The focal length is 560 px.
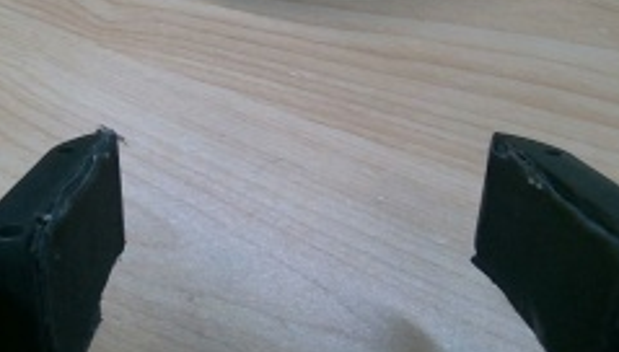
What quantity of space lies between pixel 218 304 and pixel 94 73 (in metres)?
0.078

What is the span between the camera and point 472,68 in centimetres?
16.9

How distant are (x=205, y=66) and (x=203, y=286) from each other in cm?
6.7

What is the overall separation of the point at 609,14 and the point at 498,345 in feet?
0.410

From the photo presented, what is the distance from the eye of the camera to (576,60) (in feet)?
0.572

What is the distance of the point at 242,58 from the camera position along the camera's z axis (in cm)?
16.2

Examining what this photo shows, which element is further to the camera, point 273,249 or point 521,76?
point 521,76

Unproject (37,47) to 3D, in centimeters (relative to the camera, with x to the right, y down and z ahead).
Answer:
(-8.0, -3.8, 15.7)

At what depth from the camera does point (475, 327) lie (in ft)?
0.403

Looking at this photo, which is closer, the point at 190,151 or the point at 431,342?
the point at 431,342

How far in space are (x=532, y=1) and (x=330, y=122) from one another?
8.9cm

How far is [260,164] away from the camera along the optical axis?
0.141 m

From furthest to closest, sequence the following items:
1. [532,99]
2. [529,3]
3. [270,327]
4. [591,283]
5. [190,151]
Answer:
[529,3]
[532,99]
[190,151]
[270,327]
[591,283]

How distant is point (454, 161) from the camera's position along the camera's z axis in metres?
0.148

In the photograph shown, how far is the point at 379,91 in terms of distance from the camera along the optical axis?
160 mm

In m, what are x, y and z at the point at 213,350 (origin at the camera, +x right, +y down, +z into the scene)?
(-0.020, 0.035, 0.114)

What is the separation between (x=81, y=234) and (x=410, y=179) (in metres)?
0.087

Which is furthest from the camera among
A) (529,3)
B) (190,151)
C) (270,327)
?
(529,3)

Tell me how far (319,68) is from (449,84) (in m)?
0.037

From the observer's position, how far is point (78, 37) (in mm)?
161

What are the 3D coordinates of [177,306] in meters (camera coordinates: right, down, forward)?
(-0.028, 0.028, 0.118)

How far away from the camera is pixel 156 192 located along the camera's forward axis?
0.438 feet
